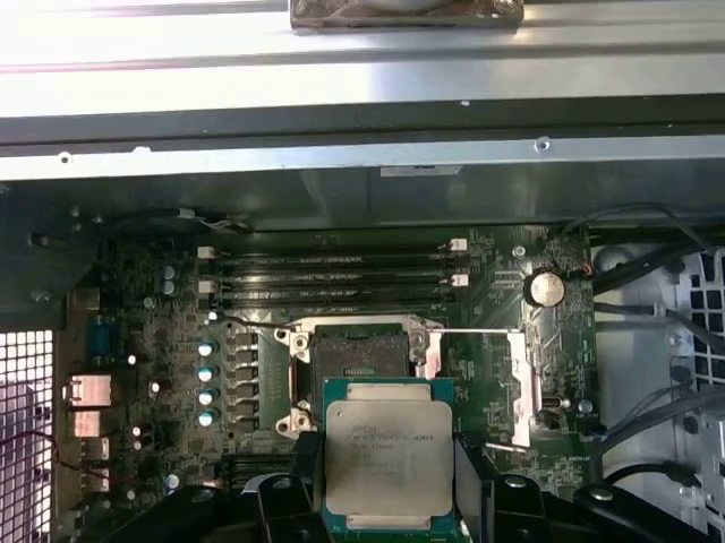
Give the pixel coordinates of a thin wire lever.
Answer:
(476, 332)

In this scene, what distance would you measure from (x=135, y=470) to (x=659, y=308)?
0.336 metres

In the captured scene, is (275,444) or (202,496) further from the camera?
(275,444)

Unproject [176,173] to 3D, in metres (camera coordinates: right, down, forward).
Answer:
(-0.054, -0.030, 0.131)

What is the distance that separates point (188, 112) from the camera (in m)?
0.129

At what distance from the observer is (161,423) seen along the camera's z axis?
271mm

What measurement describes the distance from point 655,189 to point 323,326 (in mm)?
186

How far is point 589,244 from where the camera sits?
274 mm

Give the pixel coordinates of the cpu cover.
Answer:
(521, 390)

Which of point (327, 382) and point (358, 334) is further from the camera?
point (358, 334)

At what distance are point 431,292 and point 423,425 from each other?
0.129 meters

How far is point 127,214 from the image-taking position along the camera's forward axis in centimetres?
22.3

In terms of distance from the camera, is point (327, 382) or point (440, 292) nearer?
point (327, 382)

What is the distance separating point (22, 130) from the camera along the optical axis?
0.430ft

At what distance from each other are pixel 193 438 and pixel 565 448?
0.735ft

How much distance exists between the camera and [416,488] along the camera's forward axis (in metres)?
0.148

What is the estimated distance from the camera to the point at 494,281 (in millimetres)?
273

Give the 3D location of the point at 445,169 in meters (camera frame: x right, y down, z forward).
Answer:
(0.032, -0.040, 0.167)

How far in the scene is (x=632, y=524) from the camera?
0.308 feet
